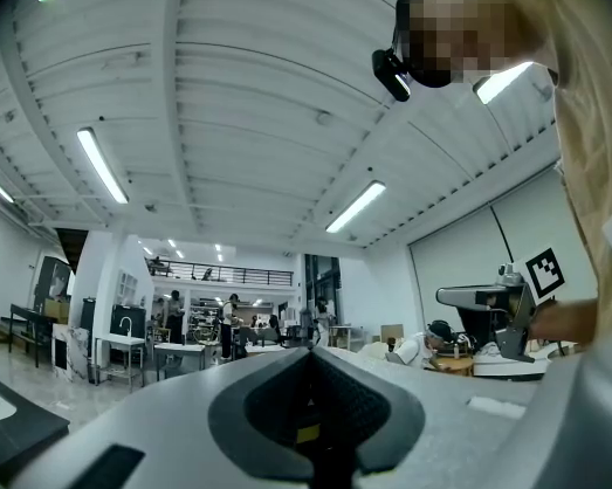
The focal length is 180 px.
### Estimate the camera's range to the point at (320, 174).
2141 millimetres, roughly.

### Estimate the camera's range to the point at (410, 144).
1664 millimetres, roughly.

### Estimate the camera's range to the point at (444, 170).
1945 millimetres, roughly.

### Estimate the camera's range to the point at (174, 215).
2634 millimetres, roughly.

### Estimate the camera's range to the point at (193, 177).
1997 millimetres, roughly.

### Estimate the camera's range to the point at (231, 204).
2563 millimetres, roughly.

